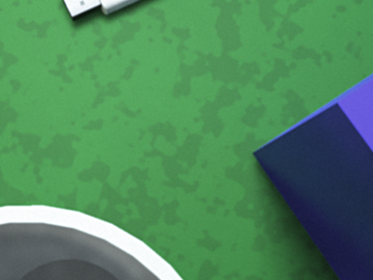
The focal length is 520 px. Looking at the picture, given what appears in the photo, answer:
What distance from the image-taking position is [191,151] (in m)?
0.188

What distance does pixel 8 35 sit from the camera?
0.615 ft

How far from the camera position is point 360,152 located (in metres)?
0.122

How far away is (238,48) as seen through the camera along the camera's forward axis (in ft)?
0.647

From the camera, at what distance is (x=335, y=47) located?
0.661ft

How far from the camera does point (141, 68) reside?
0.628 ft

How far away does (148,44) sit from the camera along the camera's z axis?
19.3 centimetres

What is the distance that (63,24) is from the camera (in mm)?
191
